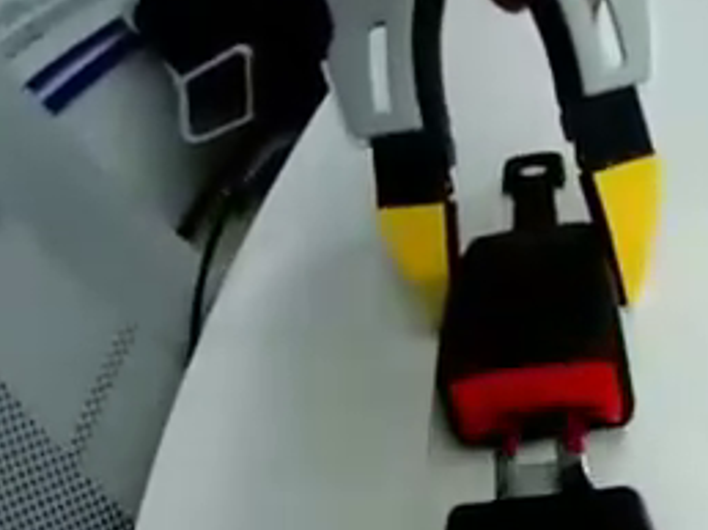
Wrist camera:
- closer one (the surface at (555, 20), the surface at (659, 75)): the surface at (555, 20)
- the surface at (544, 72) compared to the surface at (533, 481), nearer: the surface at (533, 481)
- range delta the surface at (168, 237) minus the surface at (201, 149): -69.4 inches
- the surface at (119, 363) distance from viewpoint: 9.8 inches
